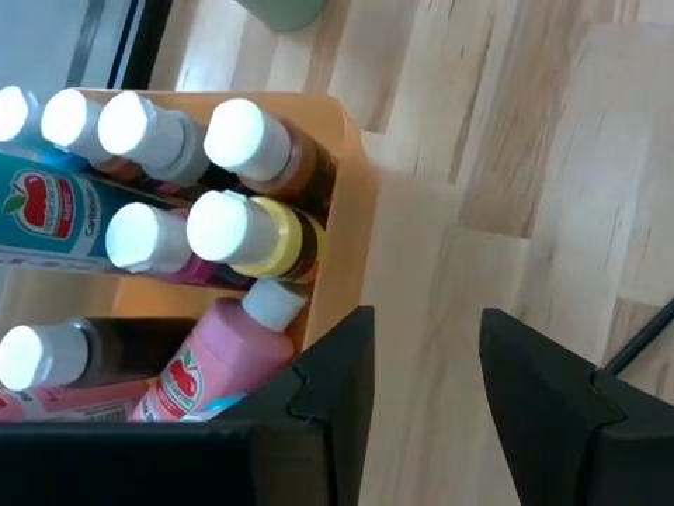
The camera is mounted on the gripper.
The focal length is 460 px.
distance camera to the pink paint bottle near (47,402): 0.22 metres
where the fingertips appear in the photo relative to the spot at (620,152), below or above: Below
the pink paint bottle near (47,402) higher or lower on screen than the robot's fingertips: Lower
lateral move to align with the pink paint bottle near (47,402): 0.18 metres left
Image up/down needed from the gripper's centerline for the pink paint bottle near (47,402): Down
